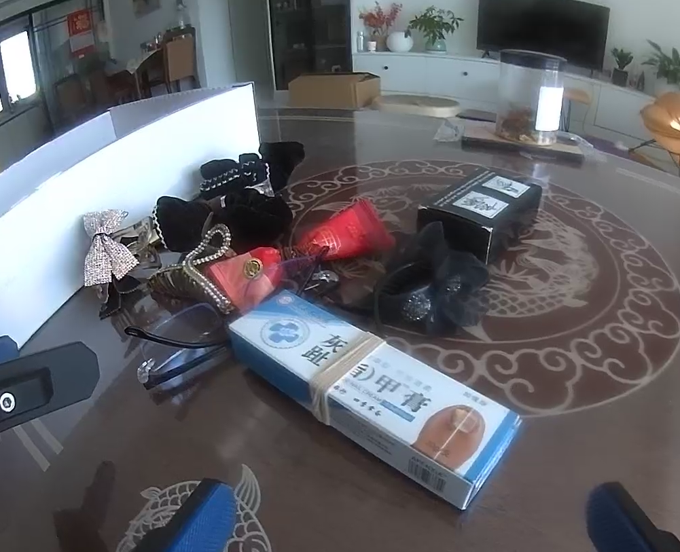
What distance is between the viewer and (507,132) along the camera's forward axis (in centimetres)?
49.9

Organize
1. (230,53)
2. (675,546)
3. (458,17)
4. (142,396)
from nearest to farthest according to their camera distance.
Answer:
(675,546)
(142,396)
(458,17)
(230,53)

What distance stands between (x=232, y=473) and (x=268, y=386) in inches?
2.08

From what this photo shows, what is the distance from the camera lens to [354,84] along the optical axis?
275.5 cm

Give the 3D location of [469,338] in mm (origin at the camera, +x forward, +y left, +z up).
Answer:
(224, -72, -34)

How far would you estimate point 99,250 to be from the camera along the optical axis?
0.900ft

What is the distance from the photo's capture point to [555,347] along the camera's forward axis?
0.693ft

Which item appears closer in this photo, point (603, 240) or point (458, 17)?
point (603, 240)

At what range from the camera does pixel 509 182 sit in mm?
320

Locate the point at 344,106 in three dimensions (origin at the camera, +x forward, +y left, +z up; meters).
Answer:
(2.875, 0.004, 1.243)

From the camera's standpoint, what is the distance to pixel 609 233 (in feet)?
1.036

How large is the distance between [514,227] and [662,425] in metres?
0.178

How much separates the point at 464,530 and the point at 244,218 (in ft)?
0.834

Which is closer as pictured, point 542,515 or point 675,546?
point 675,546

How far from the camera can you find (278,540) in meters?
0.142

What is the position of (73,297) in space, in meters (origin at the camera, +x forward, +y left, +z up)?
(0.318, 0.238, -0.005)

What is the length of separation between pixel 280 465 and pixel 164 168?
323mm

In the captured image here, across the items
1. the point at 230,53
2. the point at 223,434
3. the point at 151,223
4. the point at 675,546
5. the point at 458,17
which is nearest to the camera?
the point at 675,546

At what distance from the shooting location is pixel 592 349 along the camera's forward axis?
0.208 m

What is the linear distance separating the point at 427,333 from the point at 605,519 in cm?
16.0

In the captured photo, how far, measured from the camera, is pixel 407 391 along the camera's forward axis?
0.169 metres

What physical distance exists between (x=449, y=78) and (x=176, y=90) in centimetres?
297.7

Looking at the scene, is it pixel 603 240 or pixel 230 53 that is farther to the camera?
pixel 230 53
